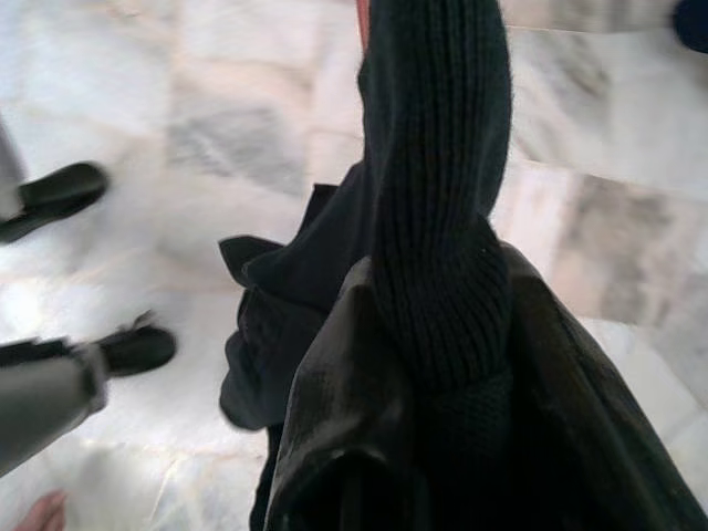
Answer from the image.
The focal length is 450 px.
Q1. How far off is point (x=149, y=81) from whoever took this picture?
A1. 772 millimeters

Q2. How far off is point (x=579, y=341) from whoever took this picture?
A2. 61 millimeters

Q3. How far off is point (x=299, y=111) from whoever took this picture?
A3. 820 millimeters

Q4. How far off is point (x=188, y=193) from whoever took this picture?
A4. 766 millimeters

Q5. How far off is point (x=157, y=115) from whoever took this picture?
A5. 770 millimeters

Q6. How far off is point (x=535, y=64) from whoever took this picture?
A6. 950 millimeters

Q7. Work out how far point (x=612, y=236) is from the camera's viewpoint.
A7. 956 millimeters

